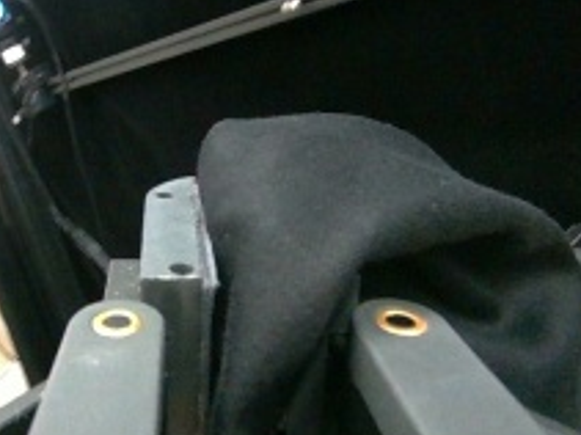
less depth (point (430, 384) vs point (64, 205)) = point (430, 384)
camera depth of point (483, 395) = 6.8 cm
Euclidean distance point (430, 384) to point (64, 205) = 138.5 cm
